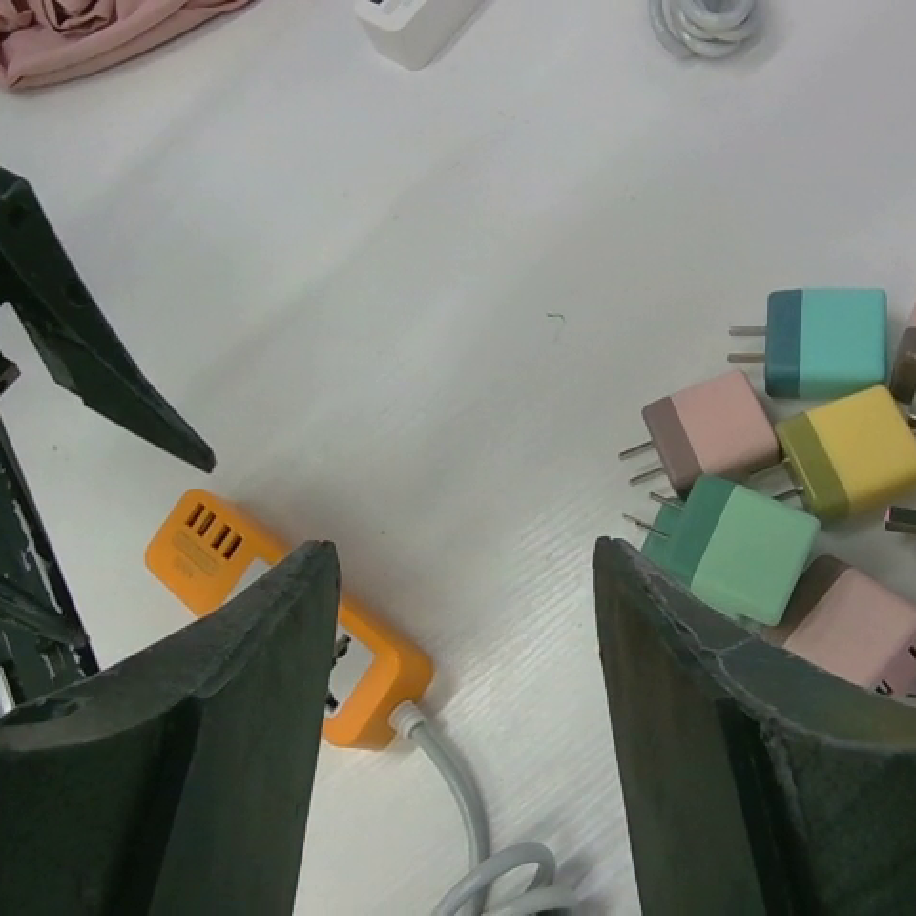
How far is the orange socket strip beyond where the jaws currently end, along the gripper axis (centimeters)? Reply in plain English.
That'd be 13.8 centimetres.
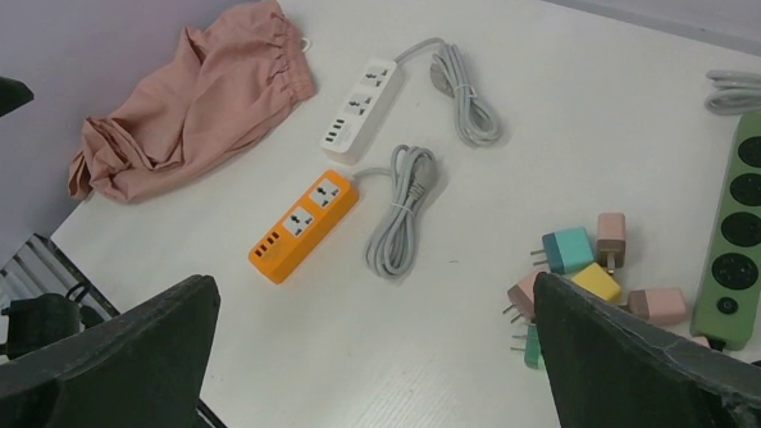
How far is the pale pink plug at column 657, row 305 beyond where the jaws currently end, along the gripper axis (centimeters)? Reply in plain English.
That'd be 17.9 centimetres.
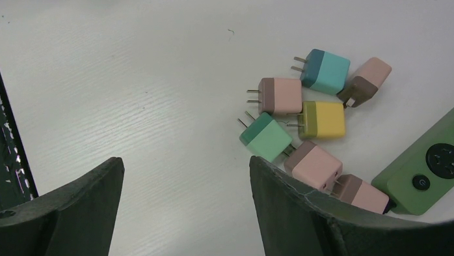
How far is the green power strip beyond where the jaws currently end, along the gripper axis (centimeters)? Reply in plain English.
That'd be 6.4 centimetres.
